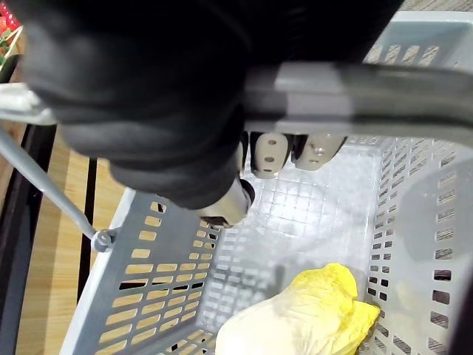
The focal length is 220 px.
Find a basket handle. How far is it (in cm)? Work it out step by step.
Pixel: (384, 100)
Edges: (357, 134), (362, 64)
Apparent span = √((362 - 357)² + (134 - 64)²) = 70 px
Real span ≈ 1.6 cm
Depth = focal length · real span / apparent span = 220 · 1.6 / 70 = 5.0 cm
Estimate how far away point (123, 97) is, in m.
0.043
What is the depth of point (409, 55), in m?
0.179
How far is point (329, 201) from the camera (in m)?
0.311
